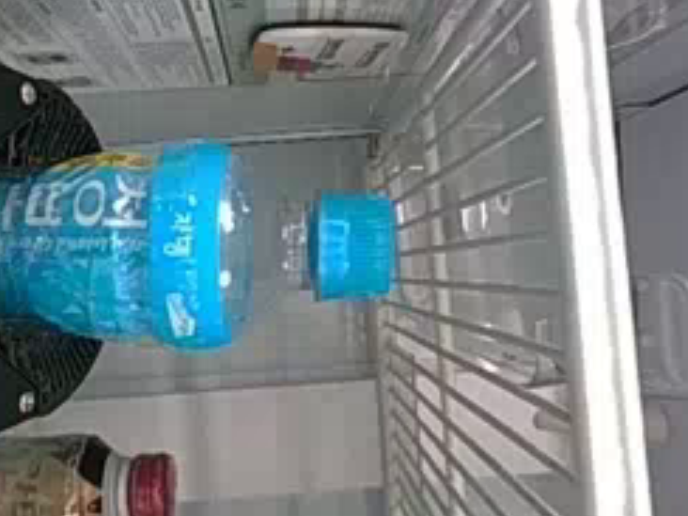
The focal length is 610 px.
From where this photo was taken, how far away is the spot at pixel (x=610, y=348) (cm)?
15.0 centimetres.
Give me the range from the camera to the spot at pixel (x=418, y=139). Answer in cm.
33.4 centimetres.
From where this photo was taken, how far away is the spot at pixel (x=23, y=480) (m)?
0.297 metres.
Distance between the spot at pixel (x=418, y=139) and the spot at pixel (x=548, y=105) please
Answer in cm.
18.3 centimetres.
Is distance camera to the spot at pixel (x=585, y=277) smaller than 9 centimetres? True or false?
False.
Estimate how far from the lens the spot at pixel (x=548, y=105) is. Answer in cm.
15.3 centimetres.
